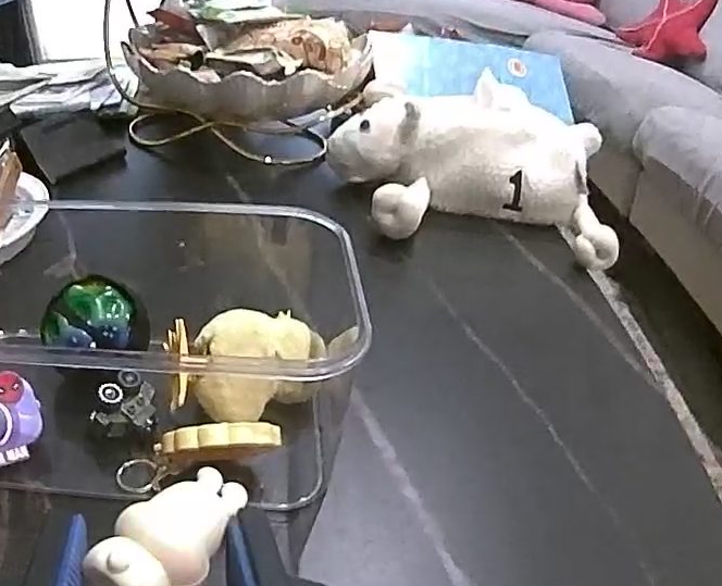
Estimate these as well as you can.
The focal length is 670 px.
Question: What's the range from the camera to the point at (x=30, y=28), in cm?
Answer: approx. 241.6 centimeters

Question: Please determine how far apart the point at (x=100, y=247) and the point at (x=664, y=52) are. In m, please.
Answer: approx. 2.052 meters

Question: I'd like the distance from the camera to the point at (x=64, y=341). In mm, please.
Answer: approx. 335 millimeters

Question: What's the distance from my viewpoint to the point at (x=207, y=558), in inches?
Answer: approx. 4.5 inches

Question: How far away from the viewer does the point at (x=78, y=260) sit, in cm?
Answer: approx. 38.6 centimeters

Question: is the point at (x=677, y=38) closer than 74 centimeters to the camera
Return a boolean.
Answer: false

